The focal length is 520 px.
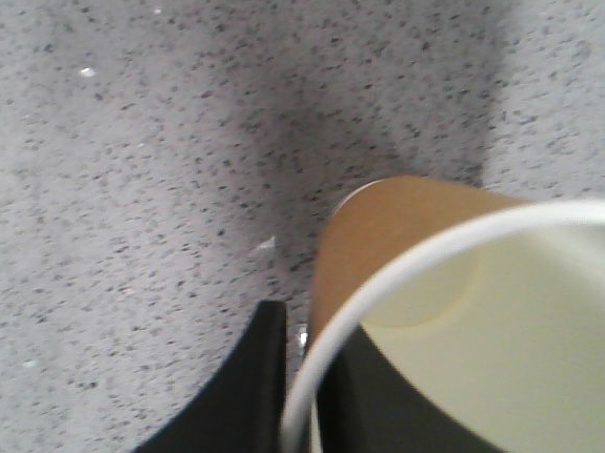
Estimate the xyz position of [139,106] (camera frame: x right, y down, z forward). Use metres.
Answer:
(-0.062, -0.046, 0.197)

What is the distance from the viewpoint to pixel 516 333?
0.537ft

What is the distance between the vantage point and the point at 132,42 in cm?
19.3

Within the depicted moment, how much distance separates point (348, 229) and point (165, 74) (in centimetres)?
10.1

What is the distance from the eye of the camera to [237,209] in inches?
8.11

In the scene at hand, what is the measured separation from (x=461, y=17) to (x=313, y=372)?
16.1cm

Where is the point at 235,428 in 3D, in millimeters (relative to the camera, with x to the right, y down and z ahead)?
(-9, 27, 70)

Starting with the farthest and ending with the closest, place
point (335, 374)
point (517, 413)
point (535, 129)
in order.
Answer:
point (535, 129)
point (517, 413)
point (335, 374)

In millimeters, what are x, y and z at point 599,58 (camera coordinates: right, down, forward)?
(116, -66, 204)

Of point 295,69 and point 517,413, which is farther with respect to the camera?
point 295,69

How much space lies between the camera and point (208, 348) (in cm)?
21.8

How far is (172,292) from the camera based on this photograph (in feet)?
0.694

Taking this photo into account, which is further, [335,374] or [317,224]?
[317,224]

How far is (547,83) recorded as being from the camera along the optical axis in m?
0.205

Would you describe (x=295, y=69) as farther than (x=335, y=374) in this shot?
Yes

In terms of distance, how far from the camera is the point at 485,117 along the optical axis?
20.6 cm

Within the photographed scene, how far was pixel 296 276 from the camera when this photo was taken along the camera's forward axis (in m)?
0.213

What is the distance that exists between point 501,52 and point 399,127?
0.049 meters

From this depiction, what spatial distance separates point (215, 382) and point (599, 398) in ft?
0.304

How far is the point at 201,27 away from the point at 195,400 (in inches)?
6.08

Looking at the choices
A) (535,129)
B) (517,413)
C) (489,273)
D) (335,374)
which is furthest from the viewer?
(535,129)

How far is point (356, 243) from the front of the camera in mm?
116

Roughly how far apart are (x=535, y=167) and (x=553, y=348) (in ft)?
0.290
